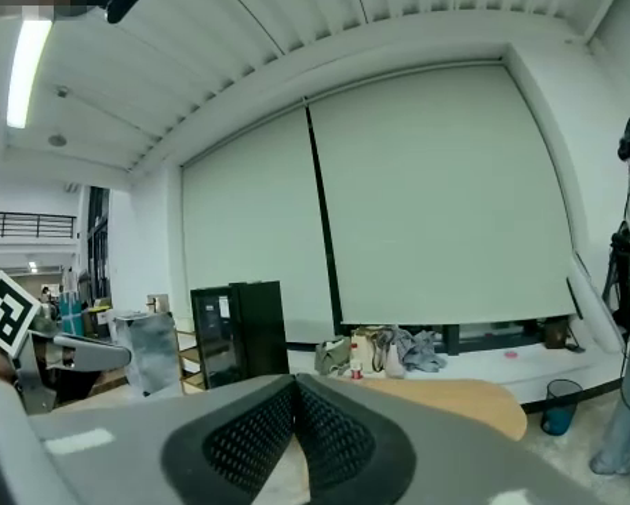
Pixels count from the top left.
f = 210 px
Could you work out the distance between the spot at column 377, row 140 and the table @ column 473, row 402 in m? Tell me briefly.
Just about 1.66 m.

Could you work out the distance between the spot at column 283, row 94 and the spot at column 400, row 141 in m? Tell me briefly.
Just about 1.04 m.

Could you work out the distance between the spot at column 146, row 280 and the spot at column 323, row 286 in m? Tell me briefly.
Just about 2.37 m.

